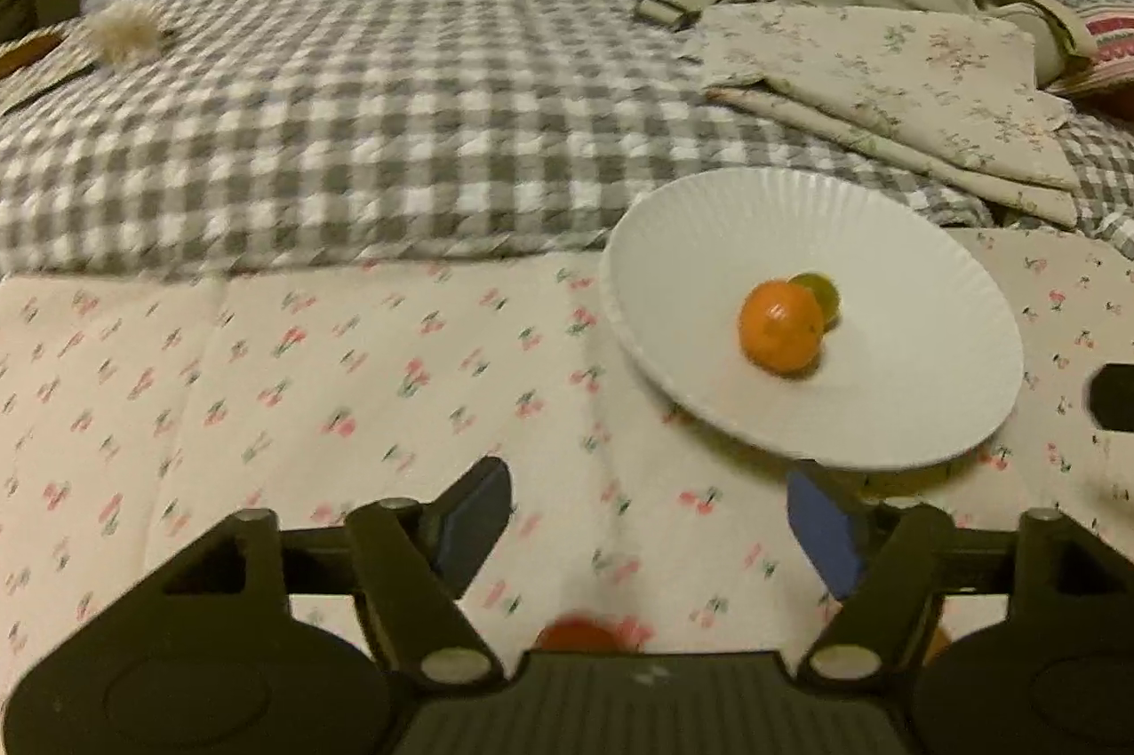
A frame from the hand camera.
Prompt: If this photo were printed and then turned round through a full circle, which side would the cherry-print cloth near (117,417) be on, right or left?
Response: Left.

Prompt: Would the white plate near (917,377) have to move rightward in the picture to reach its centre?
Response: No.

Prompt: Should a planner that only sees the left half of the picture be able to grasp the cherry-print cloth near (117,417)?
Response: Yes.

